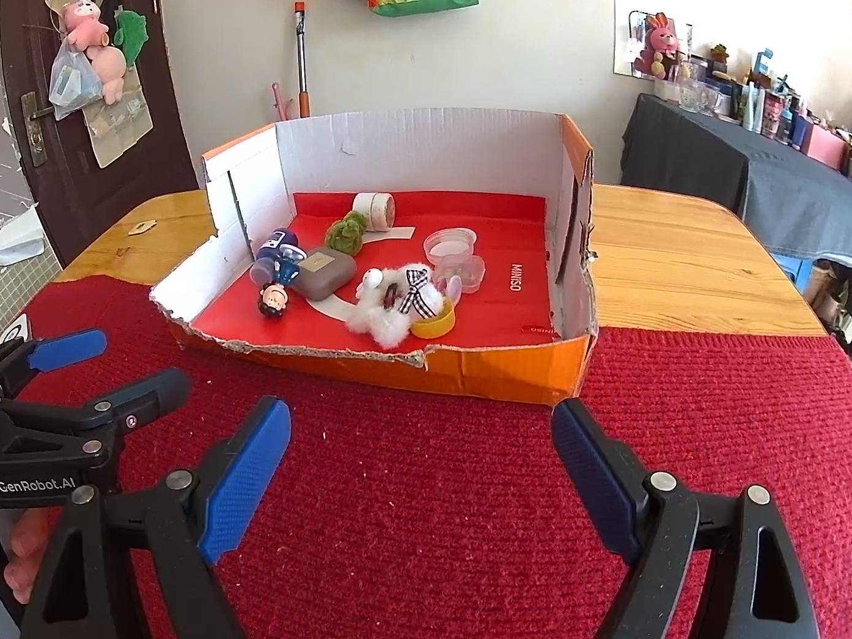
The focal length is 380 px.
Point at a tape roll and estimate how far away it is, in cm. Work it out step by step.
Pixel: (375, 206)
Endpoints: (374, 192), (374, 231)
Span in the image = 231 - 192 = 39 px
Actual span ≈ 3.5 cm
Distance = focal length · actual span / span in the image = 380 · 3.5 / 39 = 34.1 cm
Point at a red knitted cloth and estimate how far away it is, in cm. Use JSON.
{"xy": [419, 553], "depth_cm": 13.5}
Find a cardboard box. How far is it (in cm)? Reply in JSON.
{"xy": [528, 162], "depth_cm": 30.2}
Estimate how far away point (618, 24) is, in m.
0.840
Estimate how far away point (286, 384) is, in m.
0.215
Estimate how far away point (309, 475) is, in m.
0.168
